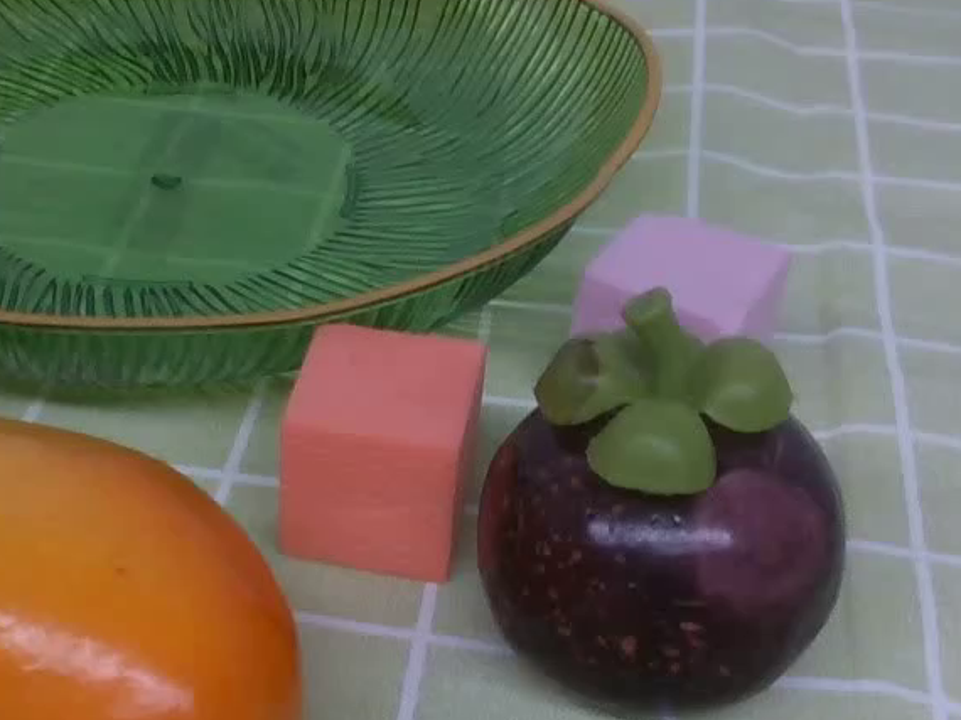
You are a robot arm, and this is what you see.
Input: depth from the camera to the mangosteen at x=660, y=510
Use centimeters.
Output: It's about 24.1 cm away.
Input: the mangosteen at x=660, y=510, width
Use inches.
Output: 2.4 in, roughly.
